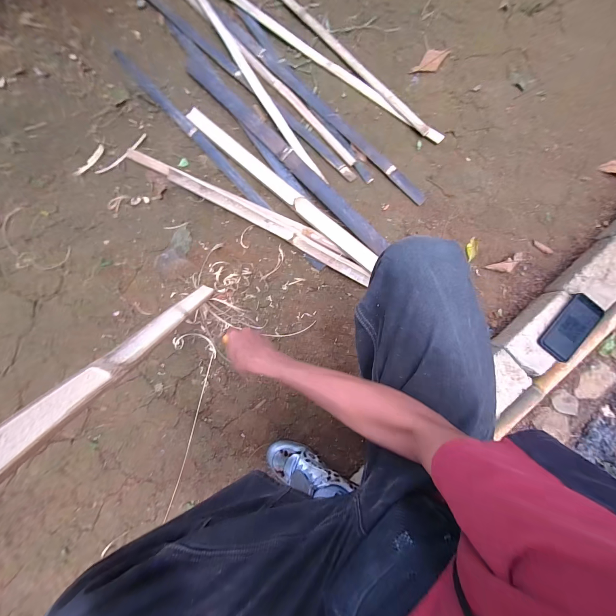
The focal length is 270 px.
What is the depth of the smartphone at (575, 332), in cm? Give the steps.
Edge pixels: (592, 301), (549, 354)
Actual span across the view ~ 16.0 cm
Span in the image = sqrt((592 - 549)**2 + (354 - 301)**2) = 68 px
Distance = focal length * actual span / span in the image = 270 * 16.0 / 68 = 63.5 cm
